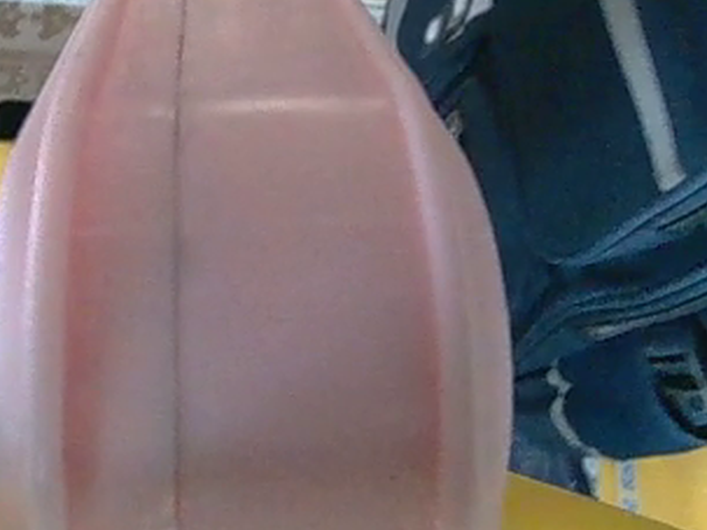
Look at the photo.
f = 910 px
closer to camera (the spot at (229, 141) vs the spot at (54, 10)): The spot at (229, 141)
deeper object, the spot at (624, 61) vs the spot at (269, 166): The spot at (624, 61)
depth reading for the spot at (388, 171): 6 cm
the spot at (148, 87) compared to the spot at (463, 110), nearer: The spot at (148, 87)
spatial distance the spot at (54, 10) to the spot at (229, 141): 88 cm
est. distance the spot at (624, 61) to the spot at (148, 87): 27 cm
